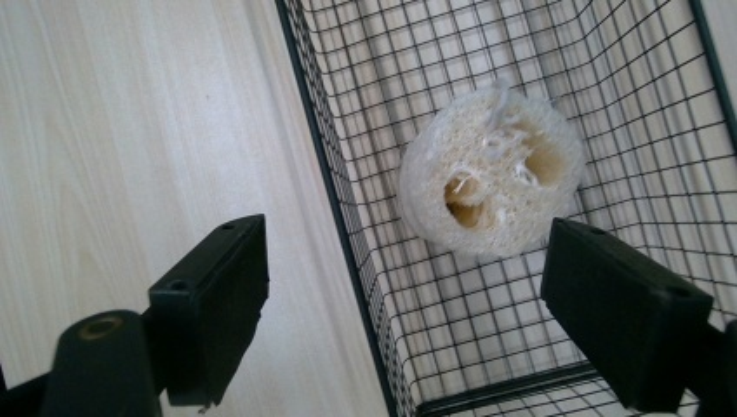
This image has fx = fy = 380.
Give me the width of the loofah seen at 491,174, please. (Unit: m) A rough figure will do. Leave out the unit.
0.06
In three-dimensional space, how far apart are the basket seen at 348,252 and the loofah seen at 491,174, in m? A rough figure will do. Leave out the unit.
0.06
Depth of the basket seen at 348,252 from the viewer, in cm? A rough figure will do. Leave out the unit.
14
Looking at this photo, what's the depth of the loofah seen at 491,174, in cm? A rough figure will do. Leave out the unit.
13
